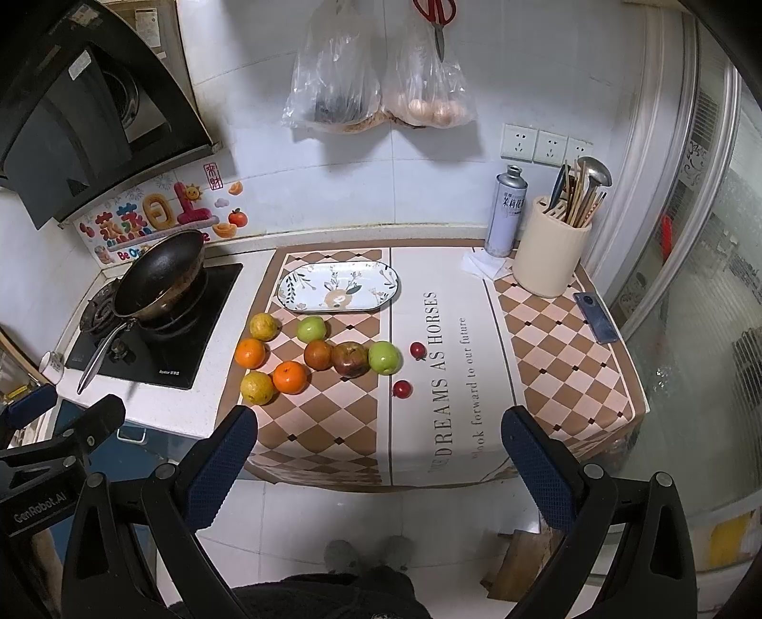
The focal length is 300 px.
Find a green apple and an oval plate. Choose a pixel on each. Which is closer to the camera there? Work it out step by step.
Green apple: pixel (385, 360), depth: about 50.8 cm
Oval plate: pixel (358, 284), depth: about 67.3 cm
Compare the depths: 50.8 < 67.3
Closer: green apple
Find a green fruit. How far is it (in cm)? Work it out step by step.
Location: (310, 329)
Opposite edges: (297, 332), (325, 325)
Size in pixels = sqrt((325 - 297)^2 + (332 - 325)^2) = 29 px
Real size: about 5.8 cm
Distance from the camera = focal length * real size / size in pixels = 300 * 5.8 / 29 = 60.0 cm
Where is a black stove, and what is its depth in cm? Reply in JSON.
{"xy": [162, 353], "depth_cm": 58.3}
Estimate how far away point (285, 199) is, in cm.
69.6
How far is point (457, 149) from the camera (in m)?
0.584
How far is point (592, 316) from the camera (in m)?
0.569
